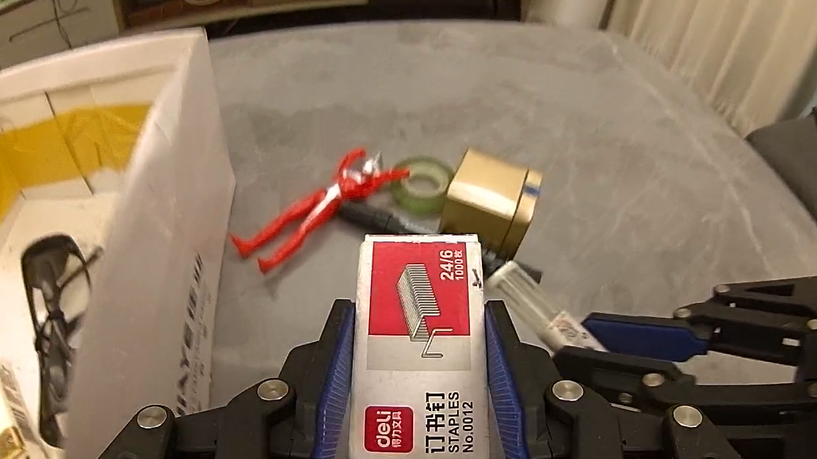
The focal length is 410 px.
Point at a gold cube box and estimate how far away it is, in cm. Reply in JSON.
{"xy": [492, 195], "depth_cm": 23.3}
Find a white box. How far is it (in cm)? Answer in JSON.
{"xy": [418, 391], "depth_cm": 10.1}
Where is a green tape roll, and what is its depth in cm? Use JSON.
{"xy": [422, 195], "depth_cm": 28.3}
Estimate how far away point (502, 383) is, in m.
0.088
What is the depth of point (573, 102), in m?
0.413
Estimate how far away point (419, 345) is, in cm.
10.8
